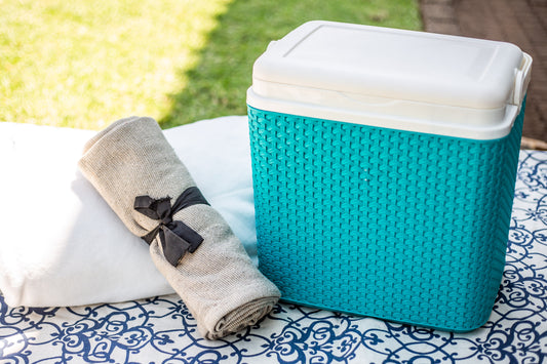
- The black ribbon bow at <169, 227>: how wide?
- Just about 0.11 meters.
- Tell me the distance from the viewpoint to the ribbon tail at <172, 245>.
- It's 1.52 meters away.
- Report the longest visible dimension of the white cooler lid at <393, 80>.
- Estimated 0.37 meters.
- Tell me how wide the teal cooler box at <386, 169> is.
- Somewhere near 0.37 meters.
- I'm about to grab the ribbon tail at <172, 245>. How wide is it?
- Looks like 0.04 meters.
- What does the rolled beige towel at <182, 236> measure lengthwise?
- 0.37 meters.
